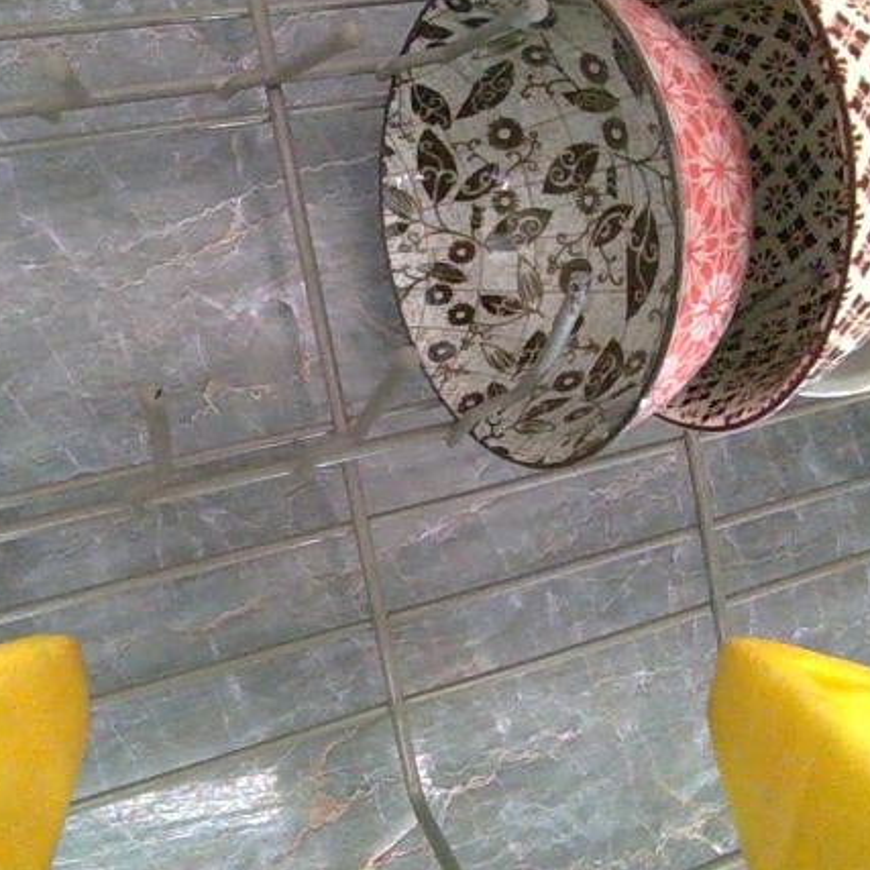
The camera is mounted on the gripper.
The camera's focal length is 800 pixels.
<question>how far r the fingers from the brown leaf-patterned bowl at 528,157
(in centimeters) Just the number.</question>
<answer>17.6</answer>
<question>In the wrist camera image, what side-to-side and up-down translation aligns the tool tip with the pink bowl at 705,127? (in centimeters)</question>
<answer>5.6 to the right, 5.0 up</answer>
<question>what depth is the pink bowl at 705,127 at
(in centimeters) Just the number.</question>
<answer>14.6</answer>
